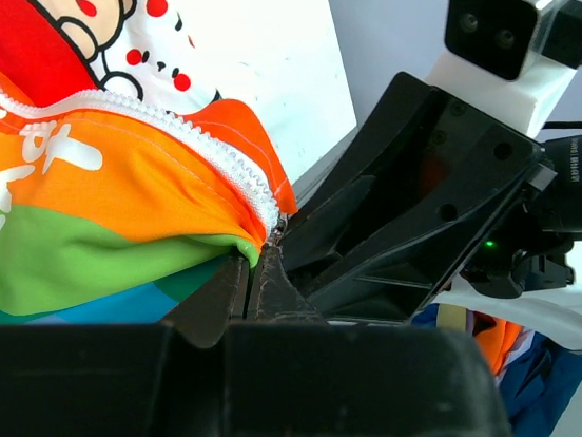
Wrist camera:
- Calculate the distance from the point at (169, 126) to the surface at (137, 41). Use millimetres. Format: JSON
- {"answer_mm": 137}
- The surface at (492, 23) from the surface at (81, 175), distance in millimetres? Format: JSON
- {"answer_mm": 171}
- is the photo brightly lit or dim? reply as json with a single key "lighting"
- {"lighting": "bright"}
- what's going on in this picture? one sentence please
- a dark gripper in the foreground is at the edge of a colorful orange, green and blue piece of fabric with white trim, with a black and white robot arm or gripper beside it and more fabric in the background.
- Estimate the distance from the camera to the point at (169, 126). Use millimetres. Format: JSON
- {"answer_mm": 133}
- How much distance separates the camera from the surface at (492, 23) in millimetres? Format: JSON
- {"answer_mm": 172}
